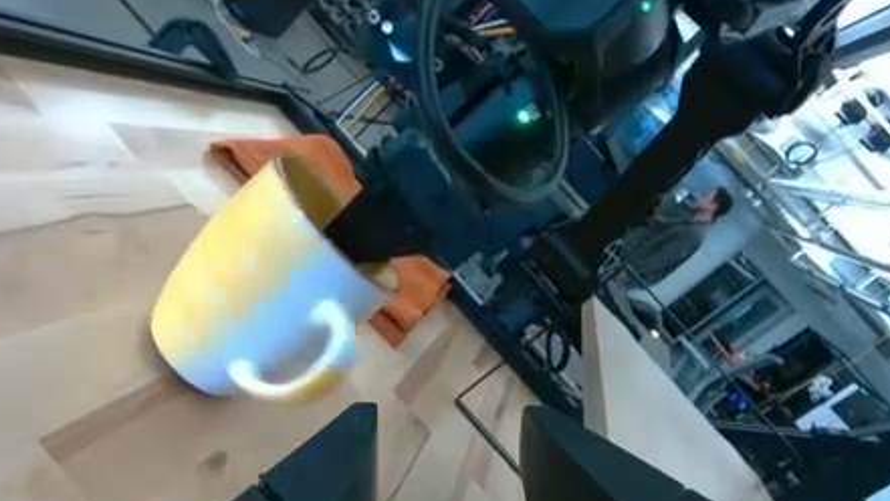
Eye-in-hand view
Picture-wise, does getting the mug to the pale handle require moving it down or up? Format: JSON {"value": "down"}
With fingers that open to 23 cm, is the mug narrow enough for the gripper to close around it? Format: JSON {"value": true}
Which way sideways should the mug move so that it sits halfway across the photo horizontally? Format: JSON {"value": "right"}
